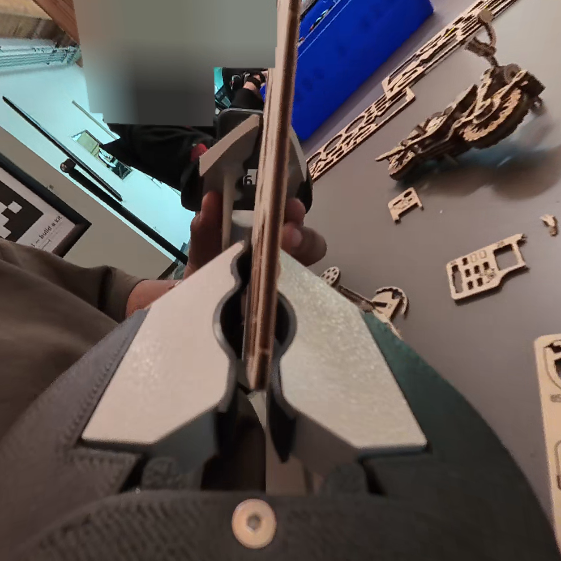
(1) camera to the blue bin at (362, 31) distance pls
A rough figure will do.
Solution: Approximately 55 centimeters.
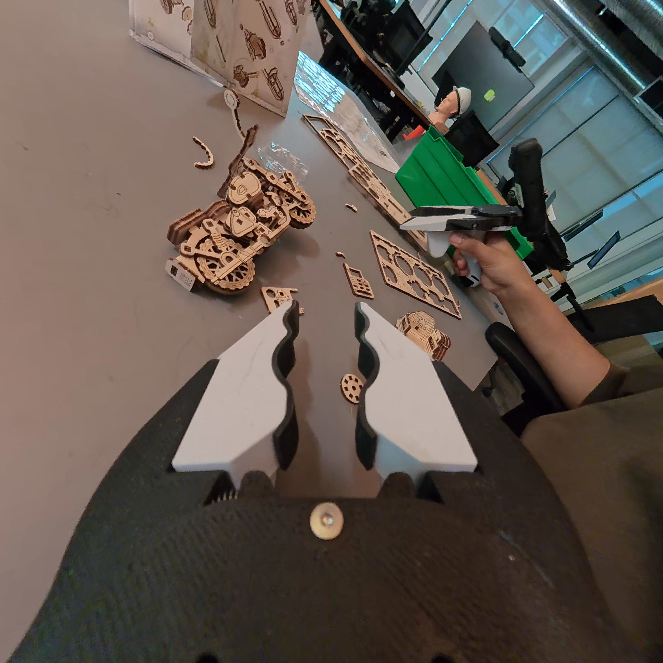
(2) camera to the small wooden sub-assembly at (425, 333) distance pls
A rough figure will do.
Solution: Approximately 25 centimeters.
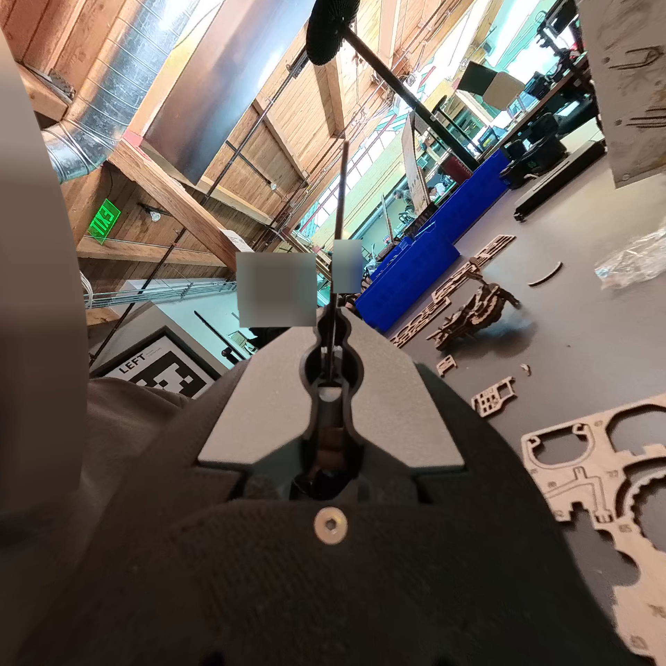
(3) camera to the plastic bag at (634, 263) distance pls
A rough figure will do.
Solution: Approximately 21 centimeters.
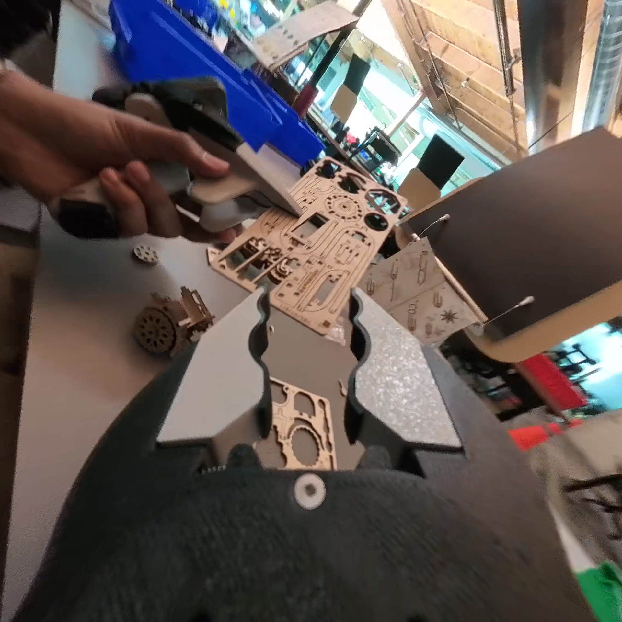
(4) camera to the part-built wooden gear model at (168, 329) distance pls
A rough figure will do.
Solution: Approximately 19 centimeters.
